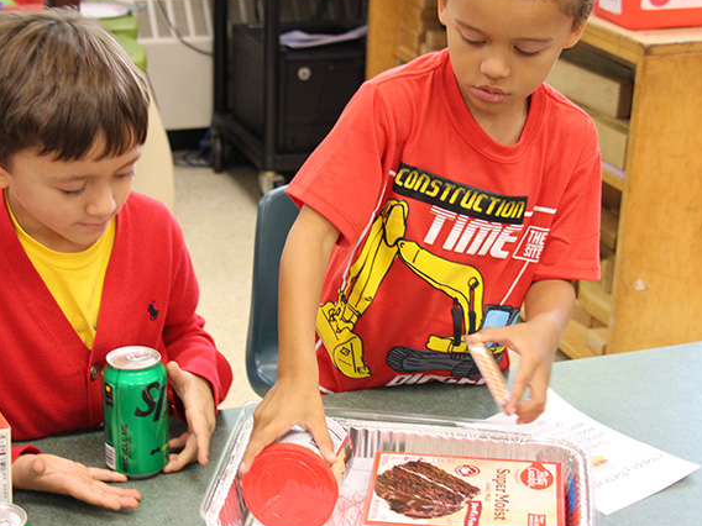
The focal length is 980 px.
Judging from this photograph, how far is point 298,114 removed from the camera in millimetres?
3250

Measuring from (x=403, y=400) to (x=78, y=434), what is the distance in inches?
15.0

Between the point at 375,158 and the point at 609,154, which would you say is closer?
the point at 375,158

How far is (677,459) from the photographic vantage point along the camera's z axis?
110 cm

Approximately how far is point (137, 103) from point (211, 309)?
172cm

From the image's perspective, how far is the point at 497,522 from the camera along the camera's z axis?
86 centimetres

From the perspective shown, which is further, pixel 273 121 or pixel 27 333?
pixel 273 121

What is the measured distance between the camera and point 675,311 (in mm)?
2245

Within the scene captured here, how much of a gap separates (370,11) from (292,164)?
59 cm

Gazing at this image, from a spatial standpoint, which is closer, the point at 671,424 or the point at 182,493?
the point at 182,493

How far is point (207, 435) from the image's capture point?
1.03 m

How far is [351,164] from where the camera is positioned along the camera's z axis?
3.62 ft

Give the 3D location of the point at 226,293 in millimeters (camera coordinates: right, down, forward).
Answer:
(-355, 86, 2777)

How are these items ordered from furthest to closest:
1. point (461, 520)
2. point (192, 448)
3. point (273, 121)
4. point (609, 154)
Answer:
point (273, 121)
point (609, 154)
point (192, 448)
point (461, 520)

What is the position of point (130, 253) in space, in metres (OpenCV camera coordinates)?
(-0.25, -0.01, 1.10)

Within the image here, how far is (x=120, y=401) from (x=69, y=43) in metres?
0.36

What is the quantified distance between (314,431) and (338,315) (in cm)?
40

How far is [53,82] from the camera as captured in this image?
95 cm

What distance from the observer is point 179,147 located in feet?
12.5

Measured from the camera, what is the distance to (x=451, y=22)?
3.36 ft

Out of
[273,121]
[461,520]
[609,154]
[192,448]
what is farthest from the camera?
[273,121]

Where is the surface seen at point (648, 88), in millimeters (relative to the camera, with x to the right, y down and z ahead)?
(608, -358, 2027)

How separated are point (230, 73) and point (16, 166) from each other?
107 inches
